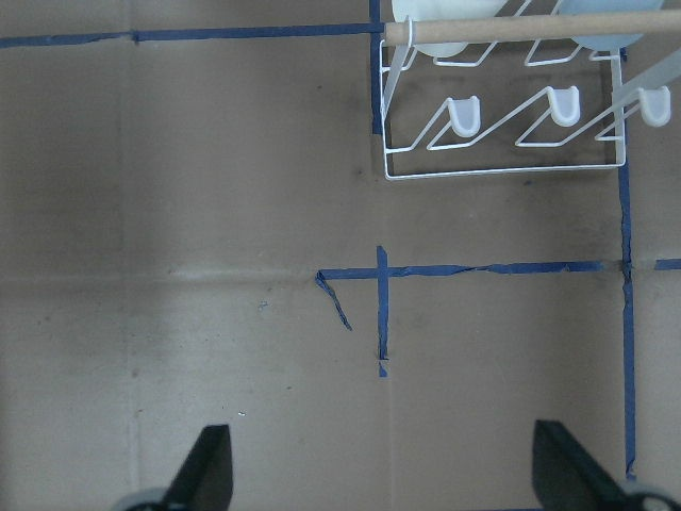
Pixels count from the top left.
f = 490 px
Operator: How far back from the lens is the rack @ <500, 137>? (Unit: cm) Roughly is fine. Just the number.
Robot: 48
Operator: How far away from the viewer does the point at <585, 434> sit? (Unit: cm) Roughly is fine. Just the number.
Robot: 48
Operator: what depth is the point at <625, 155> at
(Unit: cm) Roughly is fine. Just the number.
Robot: 48
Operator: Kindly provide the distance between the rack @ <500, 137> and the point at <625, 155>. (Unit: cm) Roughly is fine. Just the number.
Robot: 12
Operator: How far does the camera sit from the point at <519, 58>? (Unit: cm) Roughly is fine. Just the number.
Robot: 48
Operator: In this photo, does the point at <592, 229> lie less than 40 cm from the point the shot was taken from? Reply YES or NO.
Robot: NO.
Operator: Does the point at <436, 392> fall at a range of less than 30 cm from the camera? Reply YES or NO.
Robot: NO.
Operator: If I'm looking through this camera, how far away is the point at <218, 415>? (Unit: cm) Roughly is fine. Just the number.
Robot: 48
